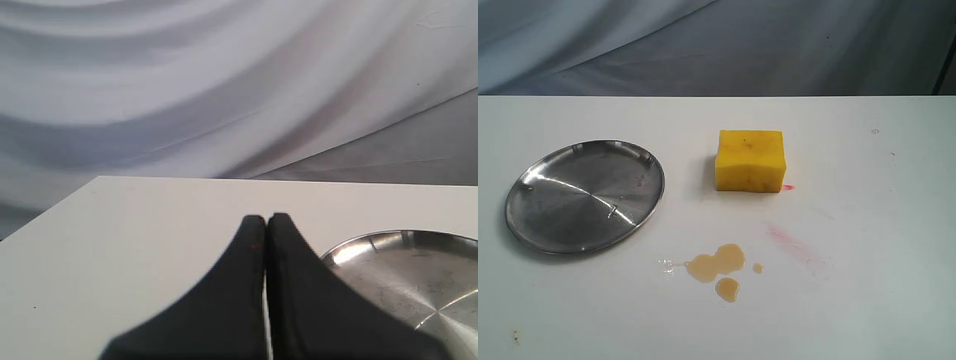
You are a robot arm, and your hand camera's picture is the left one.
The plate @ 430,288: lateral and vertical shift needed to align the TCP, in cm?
right by 17.5 centimeters, then down by 21.7 centimeters
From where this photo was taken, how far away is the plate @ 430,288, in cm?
43.4 centimeters
